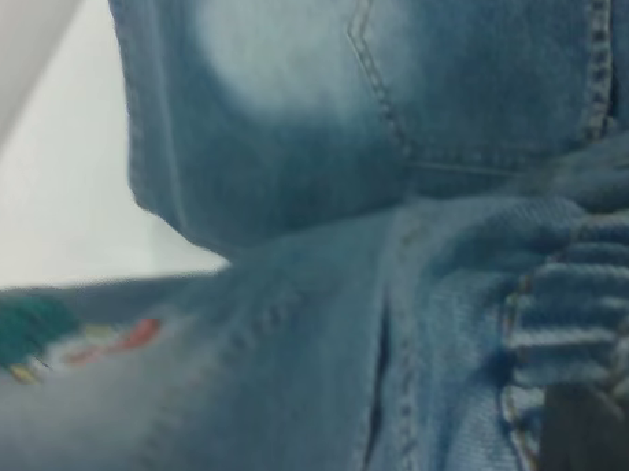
Measure how much further back point 198,117 is relative to point 409,115.
A) 48 mm B) 102 mm
=> B
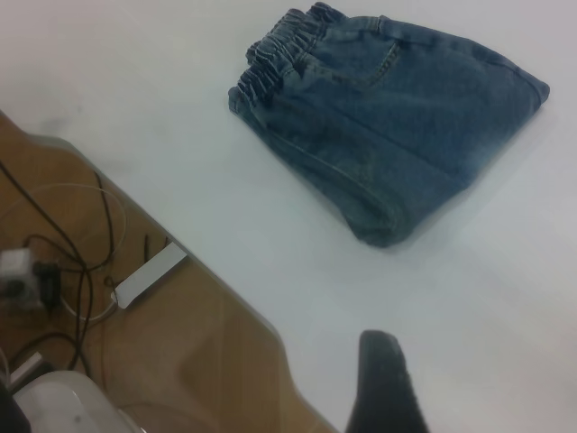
Measure how much further back the white power strip at 149,275 is relative to point 322,341.
A) 1068 mm B) 2337 mm
=> A
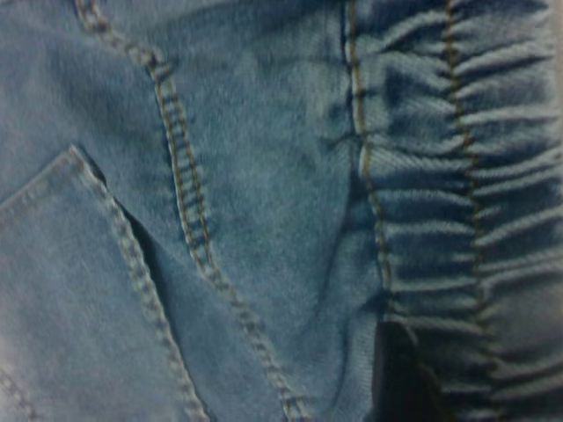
Measure how much further back point 17,312 is relative to point 544,310.
A) 136 mm B) 207 mm
=> A
